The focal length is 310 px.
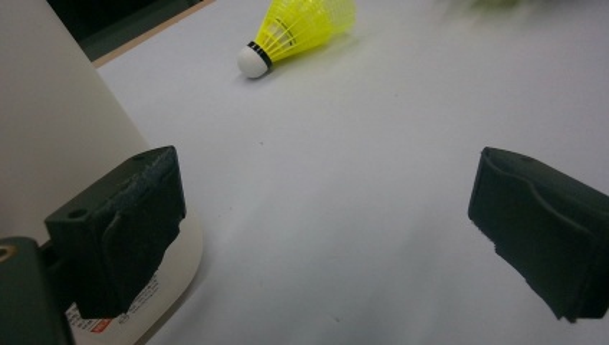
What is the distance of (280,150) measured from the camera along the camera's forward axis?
205 millimetres

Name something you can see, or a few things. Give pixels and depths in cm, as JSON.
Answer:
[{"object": "bin wall", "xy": [58, 108], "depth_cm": 9.8}]

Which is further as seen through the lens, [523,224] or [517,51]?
[517,51]

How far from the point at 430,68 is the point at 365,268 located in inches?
6.73

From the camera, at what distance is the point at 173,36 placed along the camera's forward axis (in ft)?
1.310

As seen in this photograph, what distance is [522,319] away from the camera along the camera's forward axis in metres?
0.114

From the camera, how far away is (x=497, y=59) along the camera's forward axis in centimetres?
22.8

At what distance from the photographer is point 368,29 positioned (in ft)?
0.992

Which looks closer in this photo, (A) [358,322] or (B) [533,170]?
(B) [533,170]

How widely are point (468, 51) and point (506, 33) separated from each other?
0.128 feet

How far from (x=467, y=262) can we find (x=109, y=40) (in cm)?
183.3

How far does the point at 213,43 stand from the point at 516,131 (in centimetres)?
31.2

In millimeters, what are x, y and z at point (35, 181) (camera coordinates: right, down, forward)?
(-83, 3, 96)

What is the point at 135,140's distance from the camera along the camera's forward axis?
11.3 cm

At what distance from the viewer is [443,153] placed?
6.96 inches

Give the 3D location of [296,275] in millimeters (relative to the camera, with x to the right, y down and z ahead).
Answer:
(-4, 47, 144)

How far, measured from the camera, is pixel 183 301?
0.478ft

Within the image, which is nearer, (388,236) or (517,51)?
(388,236)
